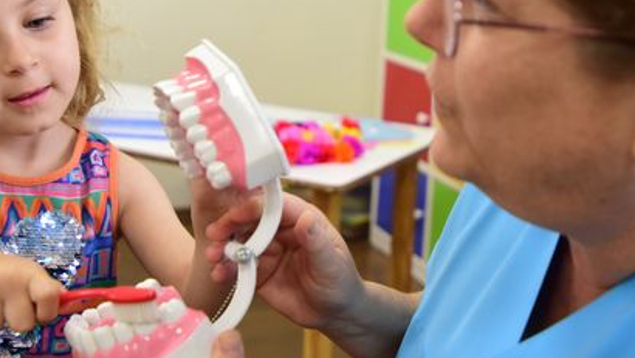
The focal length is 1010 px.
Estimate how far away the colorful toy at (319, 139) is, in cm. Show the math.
Edge pixels: (281, 143), (363, 140)
Physical span ≈ 19.5 cm
Span in pixels = √((363 − 281)² + (143 − 140)²) = 82 px
Depth = focal length × physical span / span in pixels = 1010 × 19.5 / 82 = 240.2 cm
